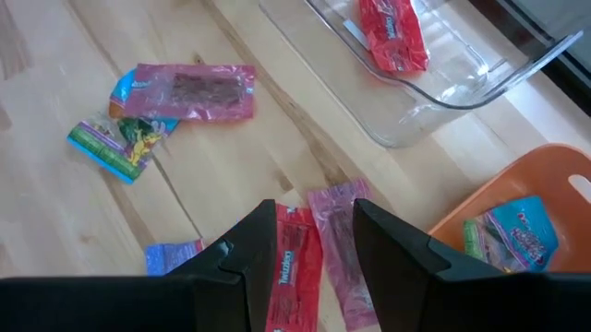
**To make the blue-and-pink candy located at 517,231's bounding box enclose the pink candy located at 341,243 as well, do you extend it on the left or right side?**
Left.

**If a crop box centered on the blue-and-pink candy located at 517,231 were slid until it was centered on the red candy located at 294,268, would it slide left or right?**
Left.

